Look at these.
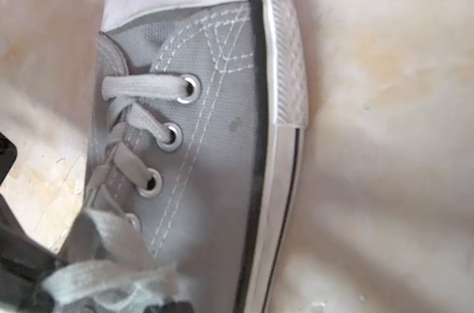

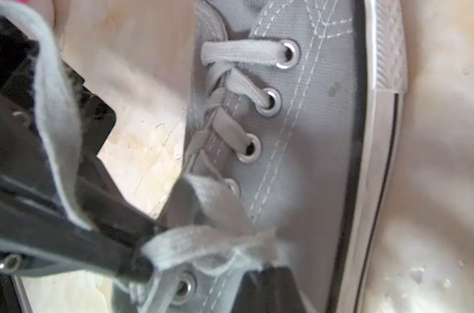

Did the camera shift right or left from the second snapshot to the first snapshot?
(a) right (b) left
(a) right
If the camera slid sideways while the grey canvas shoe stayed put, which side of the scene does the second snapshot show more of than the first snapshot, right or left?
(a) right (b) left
(b) left
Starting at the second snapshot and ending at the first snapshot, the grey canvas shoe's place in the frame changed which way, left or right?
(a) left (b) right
(a) left
